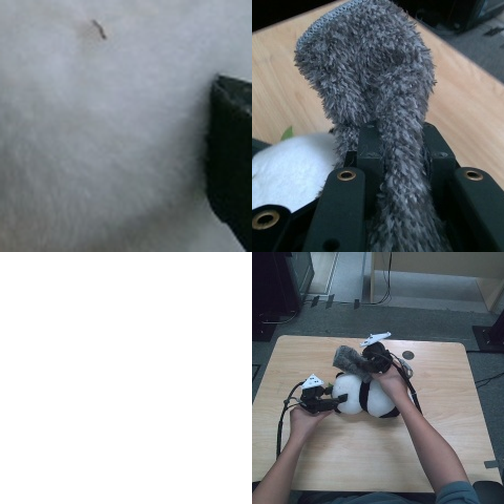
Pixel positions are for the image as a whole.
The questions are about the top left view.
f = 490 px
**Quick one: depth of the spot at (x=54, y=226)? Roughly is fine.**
8 cm

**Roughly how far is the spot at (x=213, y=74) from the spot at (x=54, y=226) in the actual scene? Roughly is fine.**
4 cm

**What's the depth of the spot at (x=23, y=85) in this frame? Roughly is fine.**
8 cm

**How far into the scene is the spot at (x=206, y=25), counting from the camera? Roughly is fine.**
9 cm

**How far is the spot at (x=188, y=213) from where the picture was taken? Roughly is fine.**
9 cm

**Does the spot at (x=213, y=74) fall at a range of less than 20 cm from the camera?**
Yep

